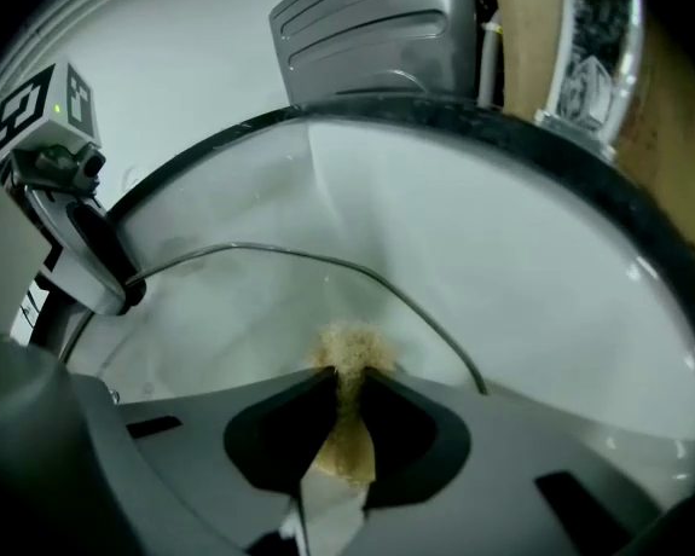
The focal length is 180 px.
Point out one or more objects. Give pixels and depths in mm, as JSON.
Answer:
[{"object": "tan sponge", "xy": [348, 345], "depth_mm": 115}]

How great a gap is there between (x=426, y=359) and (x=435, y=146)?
15.2 cm

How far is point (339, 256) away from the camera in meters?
0.190

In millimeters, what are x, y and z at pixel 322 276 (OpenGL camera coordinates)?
(-25, 2, -181)

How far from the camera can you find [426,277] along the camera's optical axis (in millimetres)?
131

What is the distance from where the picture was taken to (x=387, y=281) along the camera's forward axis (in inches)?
6.73

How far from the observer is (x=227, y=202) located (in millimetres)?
160

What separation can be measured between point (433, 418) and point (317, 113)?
0.221 m

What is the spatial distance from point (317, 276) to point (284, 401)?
12.9 centimetres

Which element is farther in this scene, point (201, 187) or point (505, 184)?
point (201, 187)

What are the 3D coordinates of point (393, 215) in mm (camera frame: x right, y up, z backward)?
(35, 47, -132)

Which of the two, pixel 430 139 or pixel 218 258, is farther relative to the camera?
pixel 218 258

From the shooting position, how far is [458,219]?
0.090 metres

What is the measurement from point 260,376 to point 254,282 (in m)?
0.088

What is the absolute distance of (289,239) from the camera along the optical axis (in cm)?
18.9

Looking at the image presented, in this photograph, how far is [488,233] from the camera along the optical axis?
7.9cm

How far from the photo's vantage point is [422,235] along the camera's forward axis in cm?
11.7

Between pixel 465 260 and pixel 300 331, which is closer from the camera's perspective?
pixel 465 260
